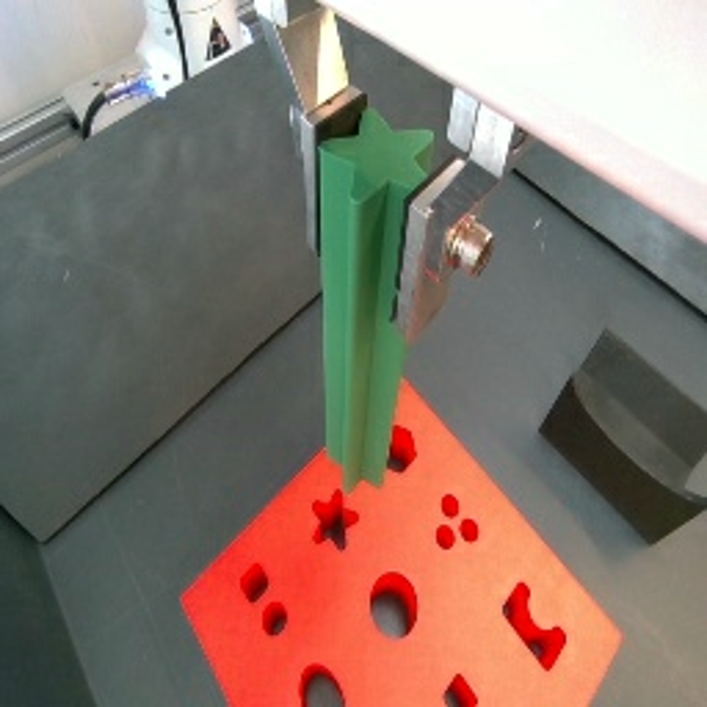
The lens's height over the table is 387 millimetres.
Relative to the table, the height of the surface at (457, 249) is 305 millimetres.
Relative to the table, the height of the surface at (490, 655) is 49 millimetres.
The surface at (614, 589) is 0 millimetres above the table.
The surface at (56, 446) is 47 millimetres above the table.
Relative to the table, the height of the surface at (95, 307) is 90 millimetres.
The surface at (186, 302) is 60 millimetres above the table.
